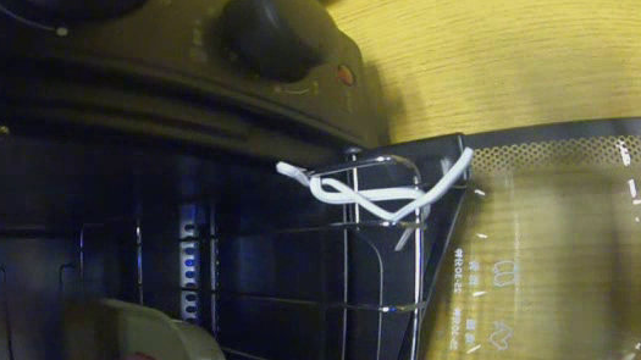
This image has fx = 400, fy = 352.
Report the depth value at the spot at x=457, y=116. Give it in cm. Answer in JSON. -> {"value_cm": 16.6}
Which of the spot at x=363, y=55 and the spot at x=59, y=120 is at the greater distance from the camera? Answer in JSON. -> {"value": "spot at x=363, y=55"}
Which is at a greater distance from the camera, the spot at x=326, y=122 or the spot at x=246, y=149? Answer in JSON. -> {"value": "spot at x=326, y=122"}
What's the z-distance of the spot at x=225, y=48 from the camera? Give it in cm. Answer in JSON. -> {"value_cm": 10.8}
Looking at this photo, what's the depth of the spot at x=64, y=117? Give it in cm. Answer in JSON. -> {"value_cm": 7.5}
